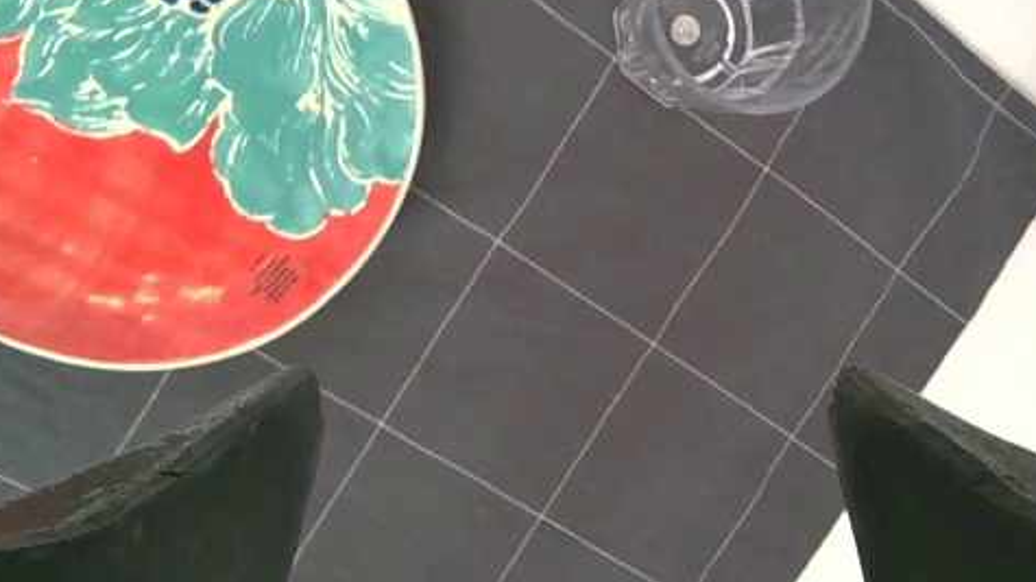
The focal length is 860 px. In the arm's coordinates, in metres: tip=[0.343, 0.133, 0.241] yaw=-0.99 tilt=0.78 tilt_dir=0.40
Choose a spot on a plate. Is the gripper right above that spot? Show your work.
Plate: at (153, 73)
Spot straight below the gripper: (481, 257)
Gap right in the image ≈ -0.128 m
Gap up in the image ≈ 0.076 m
Image right, in the arm's axes = (cos(yaw), sin(yaw)) = (cos(-0.99), sin(-0.99)) = (0.549, -0.836)
Image up, in the arm's axes = (-sin(yaw), cos(yaw)) = (0.836, 0.549)
Move = gap right × image right + gap up × image up = -0.128 × (0.549, -0.836) + 0.076 × (0.836, 0.549) = (-0.007, 0.149) m
Goal = tip + move = (0.343, 0.133) + (-0.007, 0.149) = (0.336, 0.282) m
Length of the move = √((-0.007)² + 0.149²) = 0.149 m
Lined up (within 0.02 m)? 0.149 ≥ 0.02, so no
